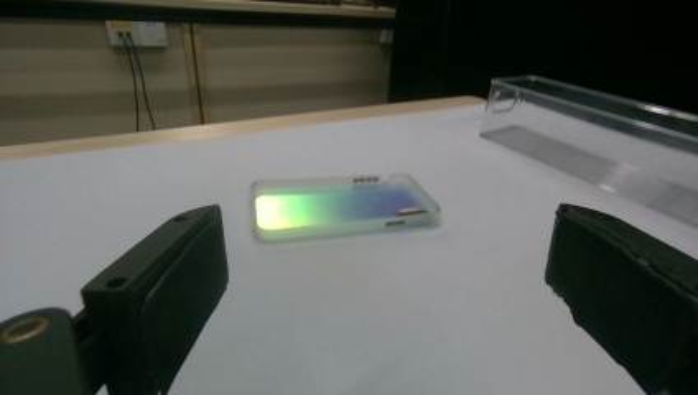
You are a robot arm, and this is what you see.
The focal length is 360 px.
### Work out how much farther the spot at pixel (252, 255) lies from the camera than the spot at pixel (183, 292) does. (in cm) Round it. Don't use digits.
Sixteen centimetres

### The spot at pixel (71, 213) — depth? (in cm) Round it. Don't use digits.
Twenty-five centimetres

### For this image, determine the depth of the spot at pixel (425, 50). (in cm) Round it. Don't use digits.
One hundred thirty-four centimetres

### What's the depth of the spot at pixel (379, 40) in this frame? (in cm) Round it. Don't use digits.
One hundred seventy-nine centimetres

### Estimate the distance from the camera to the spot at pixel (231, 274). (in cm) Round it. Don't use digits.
Twenty-two centimetres

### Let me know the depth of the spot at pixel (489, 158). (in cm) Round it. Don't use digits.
Forty-one centimetres

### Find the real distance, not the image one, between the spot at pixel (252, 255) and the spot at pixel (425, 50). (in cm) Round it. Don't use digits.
One hundred thirty centimetres

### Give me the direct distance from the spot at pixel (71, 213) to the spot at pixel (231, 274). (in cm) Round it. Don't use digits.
Fourteen centimetres

